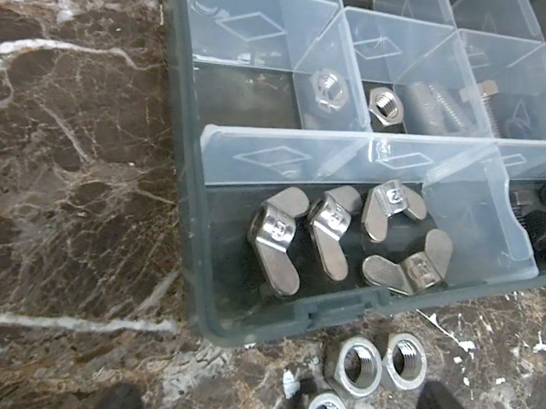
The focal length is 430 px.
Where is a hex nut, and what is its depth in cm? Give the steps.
Position in the image: (354, 361)
Opposite edges: (332, 385), (379, 352)
Apparent size = √((379 − 332)² + (385 − 352)²) = 57 px
Real size ≈ 2.6 cm
Distance from the camera = focal length × real size / apparent size = 430 × 2.6 / 57 = 19.6 cm
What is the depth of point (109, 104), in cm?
20.2
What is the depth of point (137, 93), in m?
0.210
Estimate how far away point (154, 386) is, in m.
0.169
